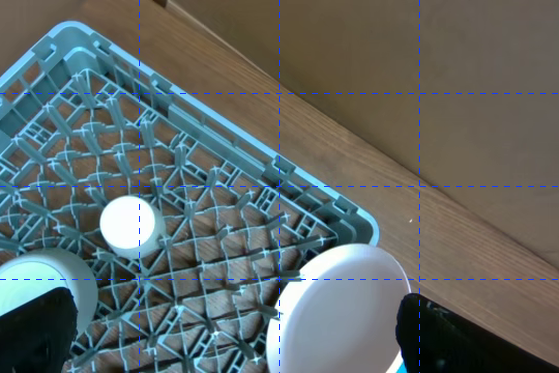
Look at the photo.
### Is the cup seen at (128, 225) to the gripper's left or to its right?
left

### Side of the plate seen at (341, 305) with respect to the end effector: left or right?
right

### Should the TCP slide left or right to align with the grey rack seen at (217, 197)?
left

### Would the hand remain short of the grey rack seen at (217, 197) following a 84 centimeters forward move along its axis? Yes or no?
no

